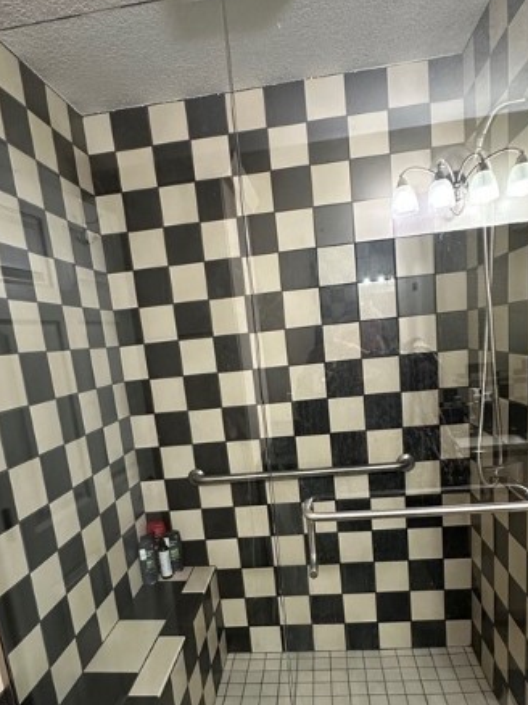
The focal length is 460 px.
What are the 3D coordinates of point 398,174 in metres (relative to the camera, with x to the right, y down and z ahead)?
(0.37, -0.47, 1.39)

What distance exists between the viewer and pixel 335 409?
4.75 ft

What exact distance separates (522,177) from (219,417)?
43.0 inches

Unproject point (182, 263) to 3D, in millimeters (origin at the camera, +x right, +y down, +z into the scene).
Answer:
(-273, -273, 1627)

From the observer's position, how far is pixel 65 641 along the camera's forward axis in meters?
1.07

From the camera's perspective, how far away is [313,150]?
1.48 meters

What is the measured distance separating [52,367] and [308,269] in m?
0.78

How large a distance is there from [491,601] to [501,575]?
0.40 ft

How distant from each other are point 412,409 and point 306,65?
1.04 metres

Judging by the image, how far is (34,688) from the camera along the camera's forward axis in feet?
3.07

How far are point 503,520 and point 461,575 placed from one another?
0.34m

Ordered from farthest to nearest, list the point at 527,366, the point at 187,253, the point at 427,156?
1. the point at 187,253
2. the point at 427,156
3. the point at 527,366

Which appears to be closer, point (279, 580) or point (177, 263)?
point (279, 580)

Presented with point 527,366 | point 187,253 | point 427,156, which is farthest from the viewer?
point 187,253

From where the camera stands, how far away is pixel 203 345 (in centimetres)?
162

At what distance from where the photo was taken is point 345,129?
148 cm

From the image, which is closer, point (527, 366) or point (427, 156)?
point (527, 366)

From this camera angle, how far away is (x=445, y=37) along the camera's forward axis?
4.66ft

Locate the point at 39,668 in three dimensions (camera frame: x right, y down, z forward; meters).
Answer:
(-0.53, 0.75, 0.96)

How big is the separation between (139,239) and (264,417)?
0.74 meters

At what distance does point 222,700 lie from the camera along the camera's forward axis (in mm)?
1331

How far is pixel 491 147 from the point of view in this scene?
1.27 meters
